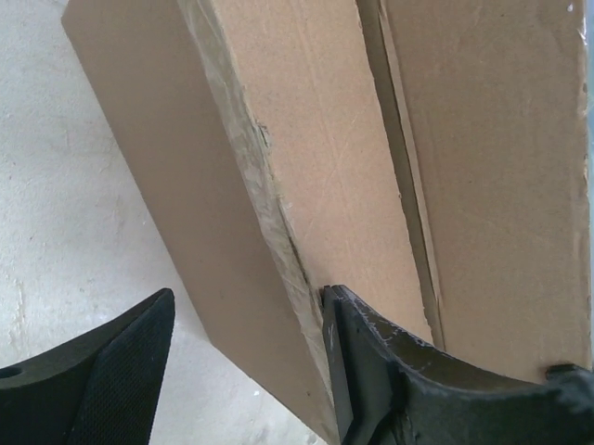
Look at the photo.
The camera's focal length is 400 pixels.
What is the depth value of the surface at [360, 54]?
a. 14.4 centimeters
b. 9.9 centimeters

a

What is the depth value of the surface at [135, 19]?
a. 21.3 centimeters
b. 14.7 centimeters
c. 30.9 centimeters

b

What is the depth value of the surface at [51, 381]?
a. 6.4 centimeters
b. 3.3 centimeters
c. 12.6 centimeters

a

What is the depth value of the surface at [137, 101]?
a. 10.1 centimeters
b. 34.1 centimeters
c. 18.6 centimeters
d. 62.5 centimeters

c

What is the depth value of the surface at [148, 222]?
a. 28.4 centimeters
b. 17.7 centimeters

a

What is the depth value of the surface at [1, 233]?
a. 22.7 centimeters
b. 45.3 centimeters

a

